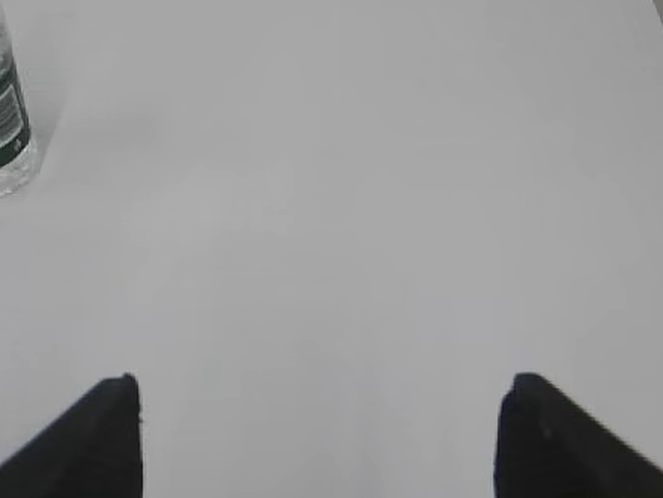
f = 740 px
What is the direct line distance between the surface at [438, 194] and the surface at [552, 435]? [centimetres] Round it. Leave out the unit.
38
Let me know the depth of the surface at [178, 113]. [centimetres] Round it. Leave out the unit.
48
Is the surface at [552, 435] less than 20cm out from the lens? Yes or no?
yes
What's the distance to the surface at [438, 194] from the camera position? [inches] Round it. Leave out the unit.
18
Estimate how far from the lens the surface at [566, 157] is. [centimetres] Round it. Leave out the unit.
51
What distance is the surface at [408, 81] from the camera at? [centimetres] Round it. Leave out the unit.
53
